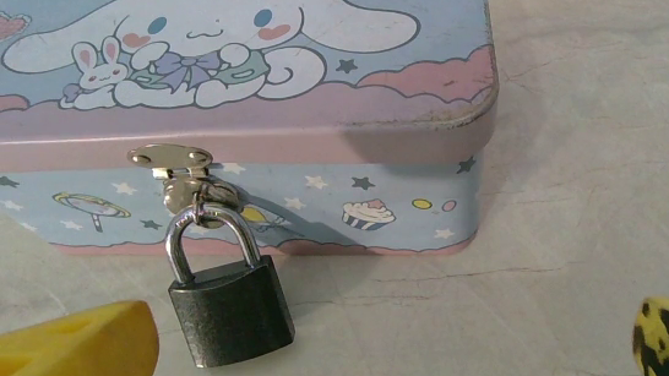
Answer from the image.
(1) I want a half-size crop that includes the hasp at (173, 163). Which half do I discard, right or left?
Solution: Right
(2) Poking the hasp at (173, 163) so it moves away from the image's vertical centre line: right or left side?
Solution: Right
